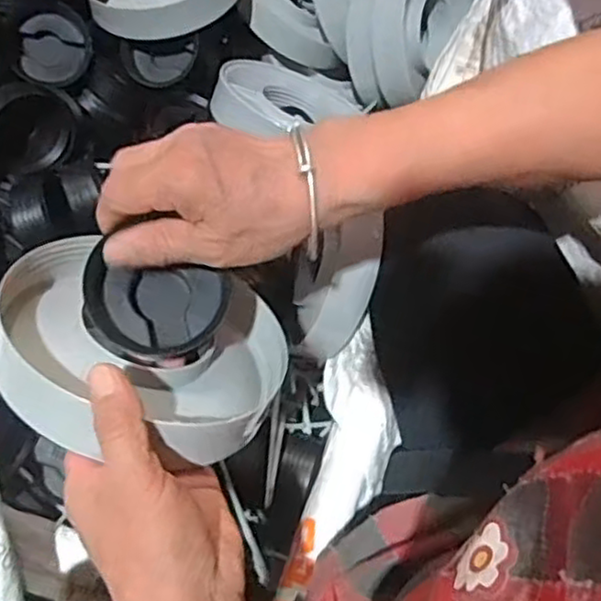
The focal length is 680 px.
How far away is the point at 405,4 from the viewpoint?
26.33 inches

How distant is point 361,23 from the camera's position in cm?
70.7

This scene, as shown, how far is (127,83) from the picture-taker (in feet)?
2.15

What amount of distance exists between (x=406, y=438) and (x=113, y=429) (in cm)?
28.2

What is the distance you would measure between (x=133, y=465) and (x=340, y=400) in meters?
0.28

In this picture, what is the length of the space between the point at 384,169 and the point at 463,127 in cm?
4.0

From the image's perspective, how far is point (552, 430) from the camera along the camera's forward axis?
1.452 ft

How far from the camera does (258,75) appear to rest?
0.68 m

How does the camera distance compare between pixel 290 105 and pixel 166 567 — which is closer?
pixel 166 567

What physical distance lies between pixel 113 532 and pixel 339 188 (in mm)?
185

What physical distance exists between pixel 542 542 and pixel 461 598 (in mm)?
43

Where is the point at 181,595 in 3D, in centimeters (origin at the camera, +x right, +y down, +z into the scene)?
(-4.9, 12.0, 27.3)

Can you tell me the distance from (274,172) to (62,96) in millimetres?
371

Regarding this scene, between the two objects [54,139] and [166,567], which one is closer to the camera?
[166,567]

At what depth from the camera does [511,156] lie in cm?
33.1

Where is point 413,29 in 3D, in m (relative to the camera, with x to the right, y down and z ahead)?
(0.108, -0.263, 0.682)

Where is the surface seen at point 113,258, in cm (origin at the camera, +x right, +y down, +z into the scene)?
(-9.5, -2.1, 34.1)

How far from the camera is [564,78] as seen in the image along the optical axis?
0.32m

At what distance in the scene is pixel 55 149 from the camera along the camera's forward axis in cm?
60.8

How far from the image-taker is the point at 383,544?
457 millimetres
